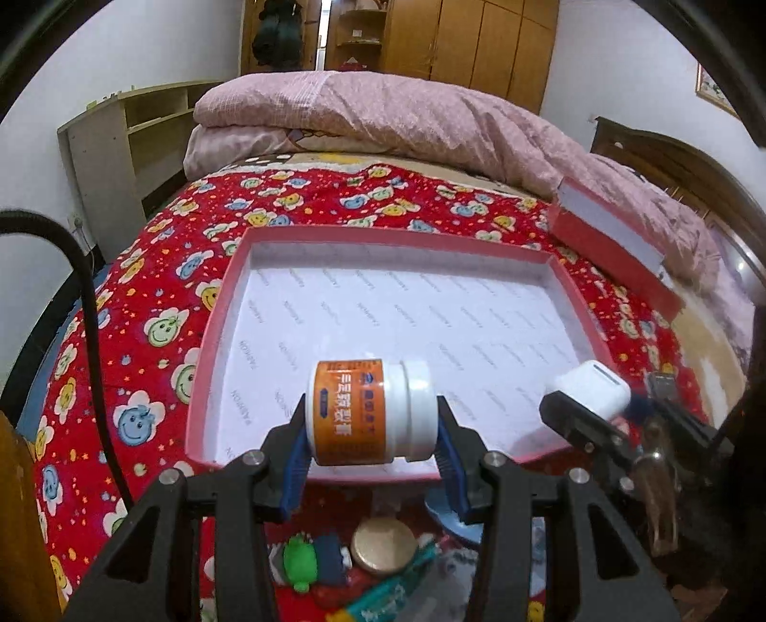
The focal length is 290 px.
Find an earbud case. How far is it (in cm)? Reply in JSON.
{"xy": [591, 390], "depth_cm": 12.2}
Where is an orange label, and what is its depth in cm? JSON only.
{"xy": [368, 411], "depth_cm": 9.0}
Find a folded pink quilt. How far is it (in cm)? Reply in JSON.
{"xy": [383, 110], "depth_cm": 53.0}
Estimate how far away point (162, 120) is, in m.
0.796
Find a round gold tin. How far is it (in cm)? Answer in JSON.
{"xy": [383, 546], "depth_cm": 11.1}
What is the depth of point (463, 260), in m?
0.243
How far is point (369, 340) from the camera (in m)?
0.195
